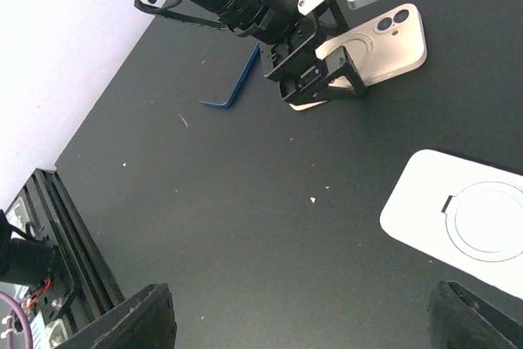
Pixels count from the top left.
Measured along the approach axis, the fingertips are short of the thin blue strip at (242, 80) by 17 inches.
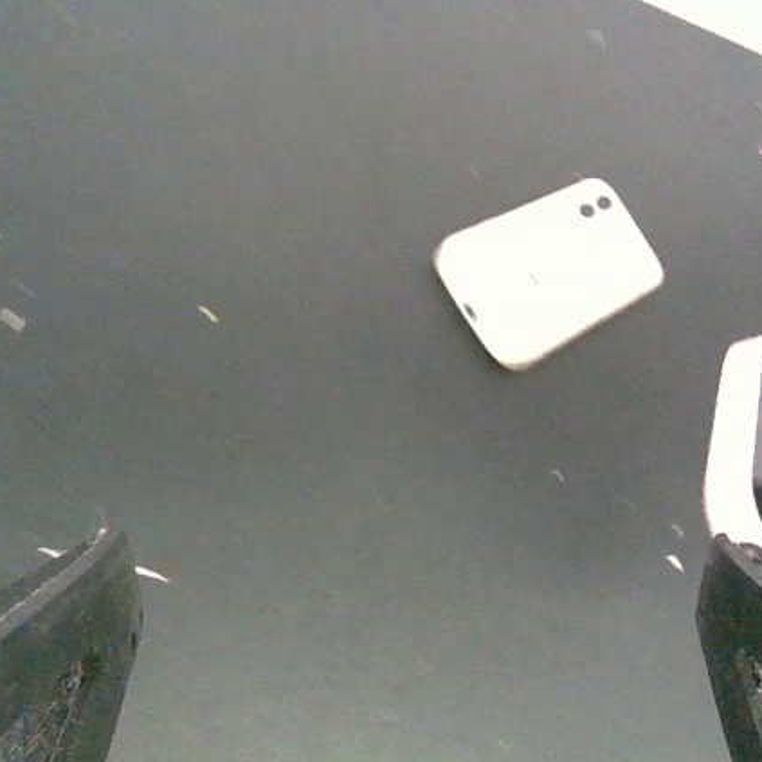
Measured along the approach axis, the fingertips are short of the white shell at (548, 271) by 12 inches.
